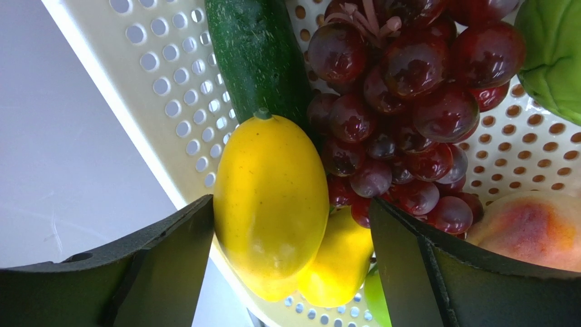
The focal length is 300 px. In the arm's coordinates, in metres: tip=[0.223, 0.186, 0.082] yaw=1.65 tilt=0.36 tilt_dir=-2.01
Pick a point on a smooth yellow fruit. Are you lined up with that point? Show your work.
Smooth yellow fruit: at (271, 193)
Where the gripper would land: (293, 203)
Offset right in the picture ≈ -0.003 m
Offset up in the picture ≈ 0.025 m
Picture right, in the arm's axes = (cos(yaw), sin(yaw)) = (cos(1.65), sin(1.65)) = (-0.079, 0.997)
Picture up, in the arm's axes = (-sin(yaw), cos(yaw)) = (-0.997, -0.079)
Move = offset right × picture right + offset up × picture up = -0.003 × (-0.079, 0.997) + 0.025 × (-0.997, -0.079) = (-0.025, -0.005) m
Target = tip + move = (0.223, 0.186) + (-0.025, -0.005) = (0.198, 0.181) m
Length of the move = √((-0.025)² + (-0.005)²) = 0.025 m
Lined up (within 0.02 m)? 0.025 ≥ 0.02, so no
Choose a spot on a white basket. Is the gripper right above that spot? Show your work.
White basket: at (132, 37)
Where the gripper would land: (293, 203)
Offset right in the picture ≈ -0.068 m
Offset up in the picture ≈ 0.075 m
Picture right, in the arm's axes = (cos(yaw), sin(yaw)) = (cos(1.65), sin(1.65)) = (-0.079, 0.997)
Picture up, in the arm's axes = (-sin(yaw), cos(yaw)) = (-0.997, -0.079)
Move = offset right × picture right + offset up × picture up = -0.068 × (-0.079, 0.997) + 0.075 × (-0.997, -0.079) = (-0.069, -0.074) m
Target = tip + move = (0.223, 0.186) + (-0.069, -0.074) = (0.154, 0.112) m
Length of the move = √((-0.069)² + (-0.074)²) = 0.101 m
Lined up (within 0.02 m)? 0.101 ≥ 0.02, so no
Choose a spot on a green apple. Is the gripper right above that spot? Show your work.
Green apple: at (374, 289)
Where the gripper would land: (293, 203)
Offset right in the picture ≈ 0.054 m
Offset up in the picture ≈ -0.087 m
Picture right, in the arm's axes = (cos(yaw), sin(yaw)) = (cos(1.65), sin(1.65)) = (-0.079, 0.997)
Picture up, in the arm's axes = (-sin(yaw), cos(yaw)) = (-0.997, -0.079)
Move = offset right × picture right + offset up × picture up = 0.054 × (-0.079, 0.997) + (-0.087) × (-0.997, -0.079) = (0.082, 0.061) m
Target = tip + move = (0.223, 0.186) + (0.082, 0.061) = (0.305, 0.247) m
Length of the move = √(0.082² + 0.061²) = 0.102 m
Lined up (within 0.02 m)? 0.102 ≥ 0.02, so no
